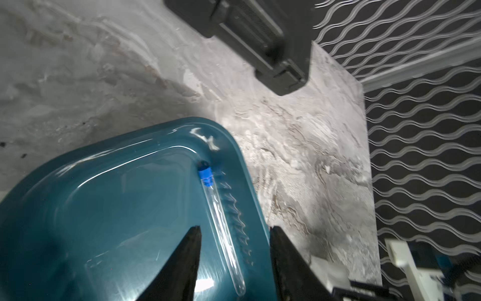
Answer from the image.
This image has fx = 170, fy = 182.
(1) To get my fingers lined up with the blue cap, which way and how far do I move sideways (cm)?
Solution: 3.7 centimetres to the left.
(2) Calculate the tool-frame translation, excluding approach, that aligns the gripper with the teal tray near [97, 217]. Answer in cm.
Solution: 12.2 centimetres to the left, 3.3 centimetres down.
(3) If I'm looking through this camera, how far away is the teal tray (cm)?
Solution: Roughly 14.7 centimetres.
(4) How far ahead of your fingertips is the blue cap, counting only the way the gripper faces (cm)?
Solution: Roughly 10.2 centimetres.
